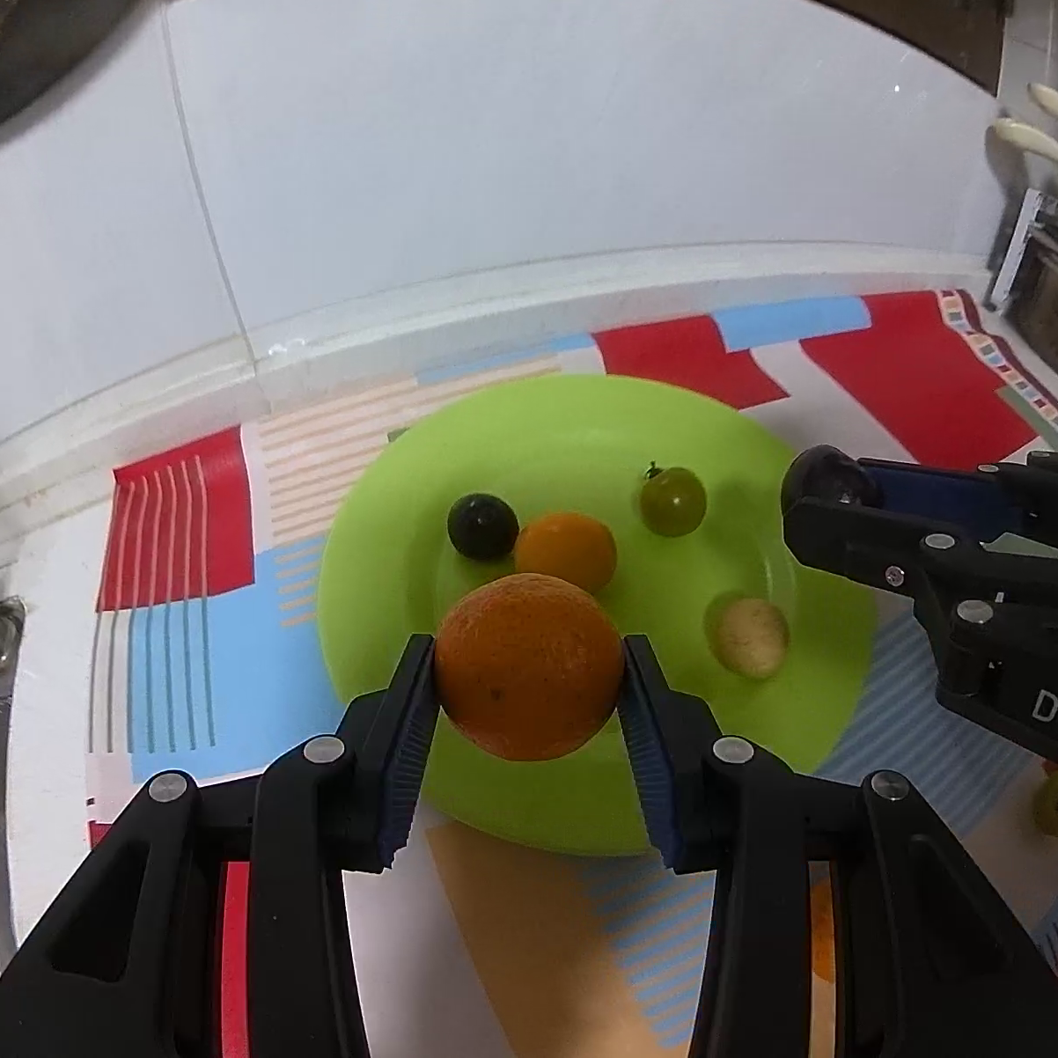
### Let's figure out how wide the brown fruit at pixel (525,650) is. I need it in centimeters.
3.7 cm

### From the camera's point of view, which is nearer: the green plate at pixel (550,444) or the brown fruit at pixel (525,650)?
the brown fruit

